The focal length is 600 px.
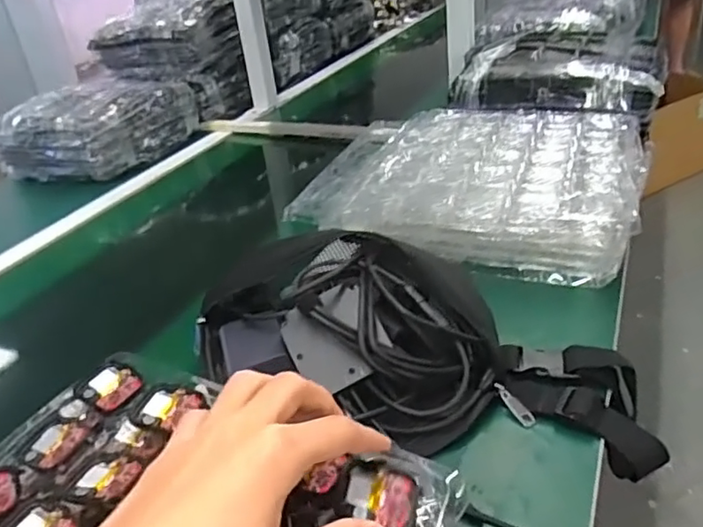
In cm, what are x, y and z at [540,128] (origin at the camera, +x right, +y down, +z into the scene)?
(24.6, -17.5, 78.1)

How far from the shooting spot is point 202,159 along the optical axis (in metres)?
1.219

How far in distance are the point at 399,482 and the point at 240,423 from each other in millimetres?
104

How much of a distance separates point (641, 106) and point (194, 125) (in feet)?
2.640

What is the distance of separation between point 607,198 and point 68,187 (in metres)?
0.950

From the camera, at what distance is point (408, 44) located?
7.367 ft

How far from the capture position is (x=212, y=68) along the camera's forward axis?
4.129 ft

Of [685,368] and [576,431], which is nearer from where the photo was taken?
[576,431]

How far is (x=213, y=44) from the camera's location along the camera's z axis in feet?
4.063

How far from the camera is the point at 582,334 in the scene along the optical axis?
554 millimetres

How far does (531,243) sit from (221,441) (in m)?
0.440

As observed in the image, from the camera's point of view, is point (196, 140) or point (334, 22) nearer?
point (196, 140)

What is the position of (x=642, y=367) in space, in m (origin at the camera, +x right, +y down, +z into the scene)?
(0.838, 0.299, 1.731)

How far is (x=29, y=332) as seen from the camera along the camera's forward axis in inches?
48.19

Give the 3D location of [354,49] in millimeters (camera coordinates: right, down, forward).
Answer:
(8, -635, 1792)

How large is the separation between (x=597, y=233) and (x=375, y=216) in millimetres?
231

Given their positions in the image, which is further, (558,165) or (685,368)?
(685,368)

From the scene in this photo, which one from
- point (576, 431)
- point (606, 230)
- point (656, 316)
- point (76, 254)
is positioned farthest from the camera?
point (656, 316)

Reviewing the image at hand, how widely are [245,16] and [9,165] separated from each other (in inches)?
21.02

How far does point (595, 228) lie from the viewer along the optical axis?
0.596 m

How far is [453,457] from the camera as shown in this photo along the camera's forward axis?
0.456 meters

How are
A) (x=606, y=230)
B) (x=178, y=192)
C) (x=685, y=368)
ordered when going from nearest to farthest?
(x=606, y=230) < (x=178, y=192) < (x=685, y=368)

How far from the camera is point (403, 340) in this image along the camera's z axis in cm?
51.6
